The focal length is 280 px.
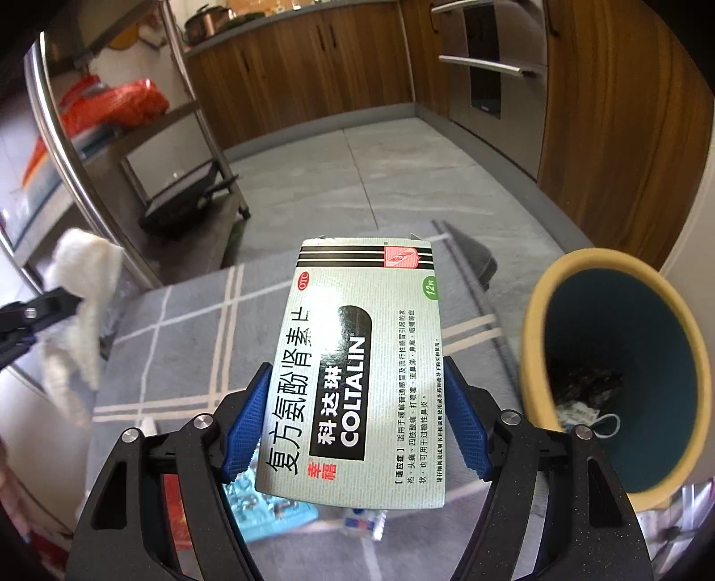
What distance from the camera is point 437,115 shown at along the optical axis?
3.476 ft

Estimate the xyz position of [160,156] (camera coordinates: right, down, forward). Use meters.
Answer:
(-0.770, -0.539, 0.758)

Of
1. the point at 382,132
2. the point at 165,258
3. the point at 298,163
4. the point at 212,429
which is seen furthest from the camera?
the point at 382,132

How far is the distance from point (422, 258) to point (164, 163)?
113.6 cm

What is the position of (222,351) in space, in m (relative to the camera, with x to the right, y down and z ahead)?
(-0.143, 0.060, 0.260)

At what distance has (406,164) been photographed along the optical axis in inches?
36.81

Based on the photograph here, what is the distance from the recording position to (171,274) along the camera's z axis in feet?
1.907

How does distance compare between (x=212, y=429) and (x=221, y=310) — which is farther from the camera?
(x=221, y=310)

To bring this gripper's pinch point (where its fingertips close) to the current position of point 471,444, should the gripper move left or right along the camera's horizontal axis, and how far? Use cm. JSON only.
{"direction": "right", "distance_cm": 3.5}

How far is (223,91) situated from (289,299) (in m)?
1.600

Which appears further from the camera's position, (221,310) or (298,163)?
(298,163)

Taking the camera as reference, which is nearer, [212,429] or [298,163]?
[212,429]

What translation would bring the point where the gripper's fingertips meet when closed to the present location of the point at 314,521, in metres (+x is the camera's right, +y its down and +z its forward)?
(-0.033, 0.126, 0.017)

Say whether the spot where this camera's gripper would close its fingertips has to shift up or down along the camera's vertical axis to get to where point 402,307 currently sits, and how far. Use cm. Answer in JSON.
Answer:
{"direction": "up", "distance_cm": 3.1}

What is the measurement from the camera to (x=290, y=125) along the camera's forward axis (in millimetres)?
1299

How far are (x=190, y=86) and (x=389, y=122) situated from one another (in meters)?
1.114

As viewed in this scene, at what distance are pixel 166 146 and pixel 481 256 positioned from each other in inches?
46.26

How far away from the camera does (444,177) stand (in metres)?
0.833

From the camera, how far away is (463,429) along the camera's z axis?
0.082 metres

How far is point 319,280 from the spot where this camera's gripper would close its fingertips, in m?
0.048

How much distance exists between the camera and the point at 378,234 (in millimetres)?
327

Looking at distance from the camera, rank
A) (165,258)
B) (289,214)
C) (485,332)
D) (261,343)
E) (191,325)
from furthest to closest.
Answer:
(289,214)
(165,258)
(191,325)
(261,343)
(485,332)

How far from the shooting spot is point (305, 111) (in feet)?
4.095

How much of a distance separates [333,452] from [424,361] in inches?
1.95

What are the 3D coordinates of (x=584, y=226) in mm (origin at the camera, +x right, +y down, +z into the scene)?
(485, -148, 429)

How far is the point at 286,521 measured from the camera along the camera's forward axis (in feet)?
0.458

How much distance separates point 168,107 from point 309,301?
0.631 meters
